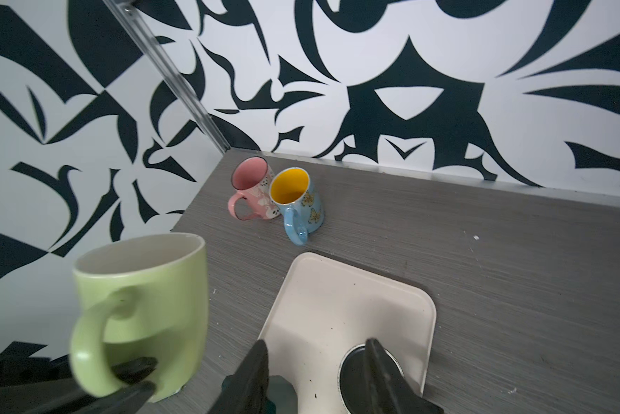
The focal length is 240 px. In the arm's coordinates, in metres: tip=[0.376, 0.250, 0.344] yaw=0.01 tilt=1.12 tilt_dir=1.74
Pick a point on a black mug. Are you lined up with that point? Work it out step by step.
Black mug: at (354, 382)
Spot straight below the gripper: (382, 383)
Offset right in the image: about -0.026 m
Offset up in the image: about -0.001 m
Image right, in the arm's axes = (cos(yaw), sin(yaw)) = (cos(0.01), sin(0.01)) = (1.000, 0.010)
Image up, in the arm's axes = (-sin(yaw), cos(yaw)) = (-0.010, 1.000)
Move = offset right * image right + offset up * image up = -0.026 * (1.000, 0.010) + (-0.001) * (-0.010, 1.000) = (-0.026, -0.001) m
New position = tip + move = (0.376, 0.250) + (-0.026, -0.001) = (0.350, 0.249) m
Length of the move = sqrt((-0.026)^2 + (-0.001)^2) = 0.026 m
Lined up (within 0.02 m)? 0.026 >= 0.02, so no
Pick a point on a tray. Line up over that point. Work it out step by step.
Tray: at (359, 300)
Spot straight below the gripper: (382, 383)
Offset right in the image: about -0.021 m
Offset up in the image: about 0.116 m
Image right, in the arm's axes = (cos(yaw), sin(yaw)) = (cos(0.01), sin(0.01)) = (1.000, 0.010)
Image up, in the arm's axes = (-sin(yaw), cos(yaw)) = (-0.010, 1.000)
Move = offset right * image right + offset up * image up = -0.021 * (1.000, 0.010) + 0.116 * (-0.010, 1.000) = (-0.022, 0.116) m
New position = tip + move = (0.376, 0.250) + (-0.022, 0.116) = (0.354, 0.366) m
Length of the move = sqrt((-0.022)^2 + 0.116^2) = 0.118 m
Lined up before moving (within 0.02 m)? 0.118 >= 0.02, so no
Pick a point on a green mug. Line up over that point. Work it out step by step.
Green mug: at (139, 293)
Spot straight below the gripper: (382, 383)
Offset right in the image: about -0.119 m
Offset up in the image: about 0.037 m
Image right, in the arm's axes = (cos(yaw), sin(yaw)) = (cos(0.01), sin(0.01)) = (1.000, 0.010)
Image up, in the arm's axes = (-sin(yaw), cos(yaw)) = (-0.010, 1.000)
Move = offset right * image right + offset up * image up = -0.119 * (1.000, 0.010) + 0.037 * (-0.010, 1.000) = (-0.119, 0.036) m
New position = tip + move = (0.376, 0.250) + (-0.119, 0.036) = (0.257, 0.286) m
Length of the move = sqrt((-0.119)^2 + 0.036^2) = 0.124 m
Lined up before moving (within 0.02 m)? 0.124 >= 0.02, so no
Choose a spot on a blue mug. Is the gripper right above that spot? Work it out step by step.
Blue mug: at (301, 205)
Spot straight below the gripper: (382, 383)
Offset right in the image: about -0.097 m
Offset up in the image: about 0.258 m
Image right, in the arm's axes = (cos(yaw), sin(yaw)) = (cos(0.01), sin(0.01)) = (1.000, 0.010)
Image up, in the arm's axes = (-sin(yaw), cos(yaw)) = (-0.010, 1.000)
Move = offset right * image right + offset up * image up = -0.097 * (1.000, 0.010) + 0.258 * (-0.010, 1.000) = (-0.100, 0.257) m
New position = tip + move = (0.376, 0.250) + (-0.100, 0.257) = (0.276, 0.507) m
Length of the move = sqrt((-0.100)^2 + 0.257^2) = 0.276 m
Lined up (within 0.02 m)? 0.276 >= 0.02, so no
